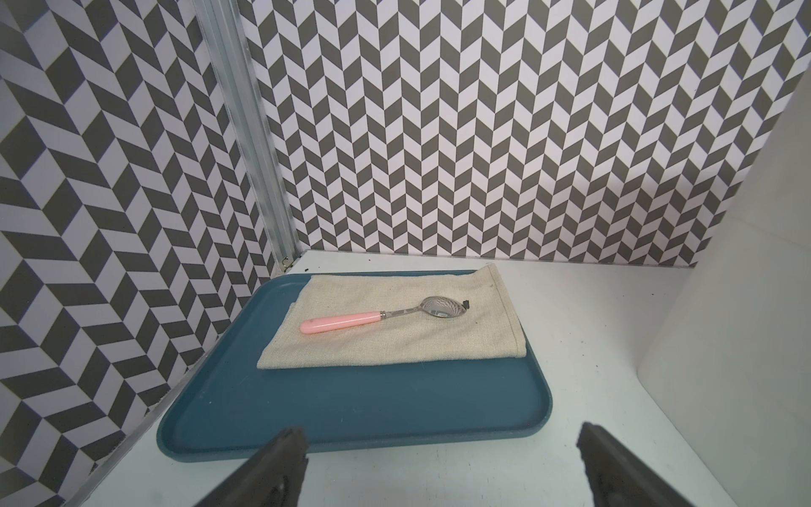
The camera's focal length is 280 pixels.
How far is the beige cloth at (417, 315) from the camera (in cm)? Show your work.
Physical span ≈ 26.5 cm
Edge pixels: (282, 323), (514, 310)
Span in the image = √((514 − 282)² + (323 − 310)²) = 232 px
Depth = focal length × physical span ÷ span in the image = 280 × 26.5 ÷ 232 = 32.0 cm
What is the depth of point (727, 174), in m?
0.428
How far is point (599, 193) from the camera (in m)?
0.452
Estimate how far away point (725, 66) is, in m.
0.363
